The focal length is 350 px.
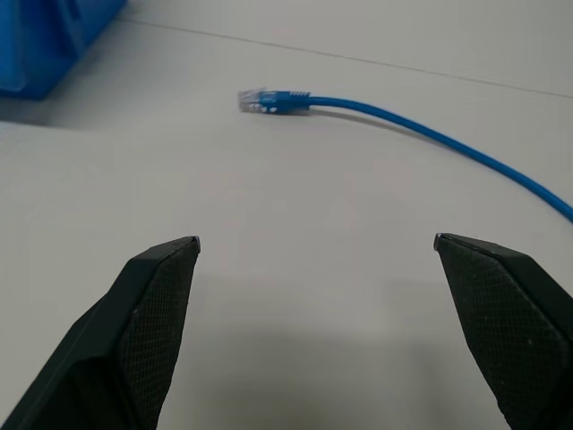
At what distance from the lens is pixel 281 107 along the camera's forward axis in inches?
7.27

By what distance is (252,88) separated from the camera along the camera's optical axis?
0.645 feet

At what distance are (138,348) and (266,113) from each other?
0.147 meters

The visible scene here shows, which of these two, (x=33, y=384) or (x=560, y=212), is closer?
(x=33, y=384)

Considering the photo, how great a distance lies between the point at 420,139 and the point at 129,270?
162 mm

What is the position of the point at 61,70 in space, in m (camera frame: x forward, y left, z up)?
(0.180, 0.114, 0.075)

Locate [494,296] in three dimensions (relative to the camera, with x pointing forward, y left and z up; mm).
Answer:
(74, -45, -17)

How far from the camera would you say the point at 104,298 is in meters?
0.064

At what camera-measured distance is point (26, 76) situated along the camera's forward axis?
6.15 inches

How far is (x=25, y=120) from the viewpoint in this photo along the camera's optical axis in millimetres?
170

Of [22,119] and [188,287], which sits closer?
[188,287]

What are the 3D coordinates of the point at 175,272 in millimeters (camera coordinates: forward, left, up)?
(82, 25, -14)

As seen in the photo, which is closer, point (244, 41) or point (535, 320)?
point (535, 320)

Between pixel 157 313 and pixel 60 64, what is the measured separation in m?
0.168

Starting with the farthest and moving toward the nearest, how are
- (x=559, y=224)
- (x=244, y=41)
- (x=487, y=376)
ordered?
1. (x=244, y=41)
2. (x=559, y=224)
3. (x=487, y=376)

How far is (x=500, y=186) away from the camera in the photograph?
0.170 metres

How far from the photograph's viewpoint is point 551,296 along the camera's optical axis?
0.210ft

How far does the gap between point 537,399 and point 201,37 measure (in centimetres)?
23.8

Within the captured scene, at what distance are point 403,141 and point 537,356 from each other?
138 millimetres

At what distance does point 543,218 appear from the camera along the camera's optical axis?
16.2 cm

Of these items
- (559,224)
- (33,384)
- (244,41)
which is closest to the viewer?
(33,384)

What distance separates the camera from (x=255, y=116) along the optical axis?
0.185 metres

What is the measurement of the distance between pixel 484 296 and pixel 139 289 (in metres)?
0.073
